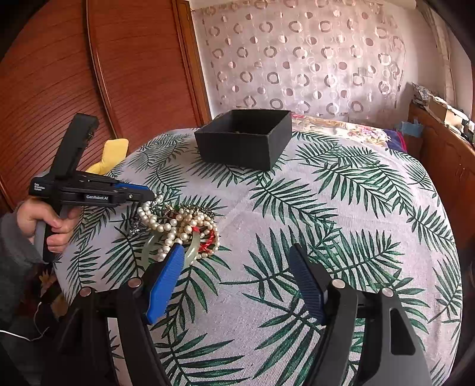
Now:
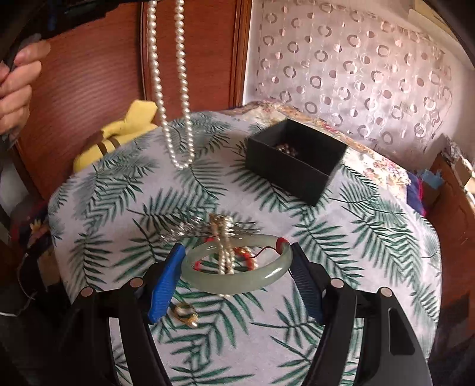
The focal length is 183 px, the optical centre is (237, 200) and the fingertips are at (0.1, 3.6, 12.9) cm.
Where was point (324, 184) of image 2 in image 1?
[267, 145]
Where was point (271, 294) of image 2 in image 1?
[235, 252]
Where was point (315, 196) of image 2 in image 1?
[264, 159]
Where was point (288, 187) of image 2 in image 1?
[240, 162]
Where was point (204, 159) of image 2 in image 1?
[168, 166]
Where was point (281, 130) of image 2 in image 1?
[230, 121]
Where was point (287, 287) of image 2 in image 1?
[251, 242]
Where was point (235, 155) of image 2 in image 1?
[194, 154]
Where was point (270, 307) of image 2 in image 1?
[237, 264]
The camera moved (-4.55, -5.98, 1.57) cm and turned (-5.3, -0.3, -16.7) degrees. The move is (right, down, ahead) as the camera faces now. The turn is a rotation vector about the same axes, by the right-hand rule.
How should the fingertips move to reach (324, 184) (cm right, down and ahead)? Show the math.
In image 1: (267, 145)
Lens distortion: small
Corrected for the turn = (267, 145) rotated by (5.3, 0.3, 16.7) degrees = (286, 138)
Parallax in y = 138 - 184 = -46 px
Pixels from centre = 138 - 200 = -62 px
Depth = (focal length × move down - pixels from centre × move ahead) / parallax = (183 × (-5.98) - (-62) × 1.57) / (-46) = (-1094.34 - (-97.34)) / (-46) = -997 / (-46) = 21.7 cm
Right of the camera ≈ 11.4 cm
Down from the camera ≈ -2.0 cm
From the fingertips = (right, down, depth) - fingertips = (11.4, -2.0, 21.7) - (0.1, 3.6, 12.9) = (11.3, -5.6, 8.8) cm
If I closed now, would that point be between the fingertips? no
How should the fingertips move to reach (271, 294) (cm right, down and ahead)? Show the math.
In image 1: (235, 252)
Lens distortion: too large to triangulate
Estimated depth ≈ 15.9 cm
Right of the camera ≈ 3.3 cm
Down from the camera ≈ 9.1 cm
From the fingertips = (right, down, depth) - fingertips = (3.3, 9.1, 15.9) - (0.1, 3.6, 12.9) = (3.2, 5.5, 3.0) cm
If I closed now, would that point be between the fingertips? no
